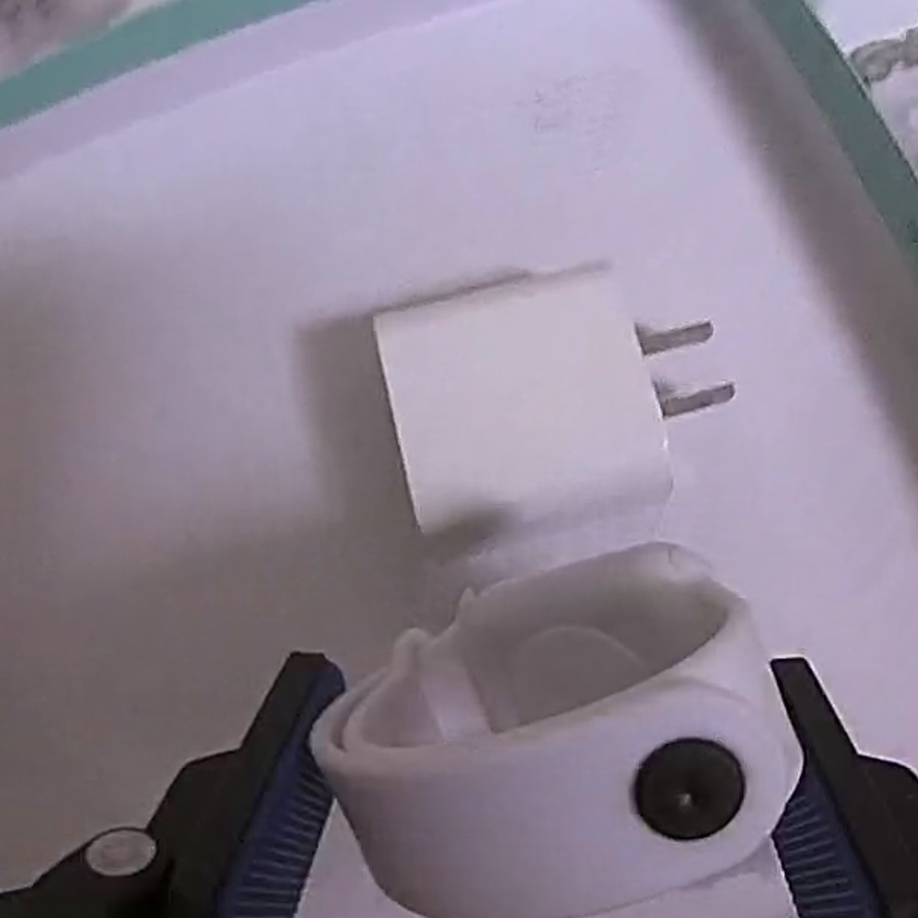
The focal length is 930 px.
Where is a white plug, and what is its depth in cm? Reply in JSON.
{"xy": [519, 405], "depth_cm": 14.9}
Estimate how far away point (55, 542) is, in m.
0.17
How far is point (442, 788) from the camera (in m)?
0.08
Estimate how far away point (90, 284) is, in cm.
19.0
